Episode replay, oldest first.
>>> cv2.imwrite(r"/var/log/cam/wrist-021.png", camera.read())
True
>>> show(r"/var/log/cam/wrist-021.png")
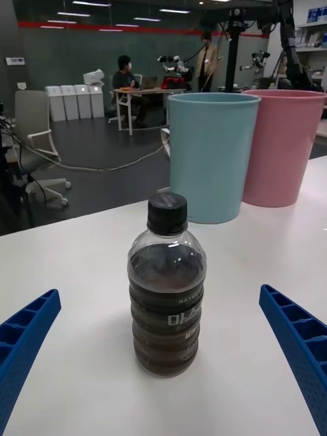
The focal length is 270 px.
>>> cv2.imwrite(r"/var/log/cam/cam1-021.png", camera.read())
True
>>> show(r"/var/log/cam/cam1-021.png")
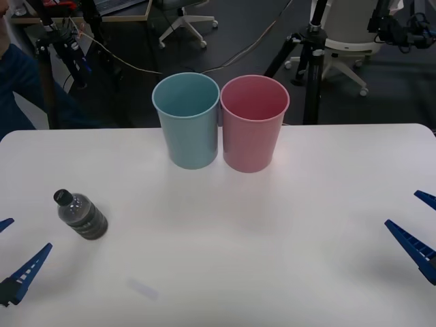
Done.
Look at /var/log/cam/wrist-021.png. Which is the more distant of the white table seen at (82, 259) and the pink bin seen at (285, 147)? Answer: The pink bin.
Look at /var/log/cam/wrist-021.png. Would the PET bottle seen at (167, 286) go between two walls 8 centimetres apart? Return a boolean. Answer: True
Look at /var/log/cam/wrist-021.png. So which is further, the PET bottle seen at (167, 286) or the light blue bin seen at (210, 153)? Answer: The light blue bin.
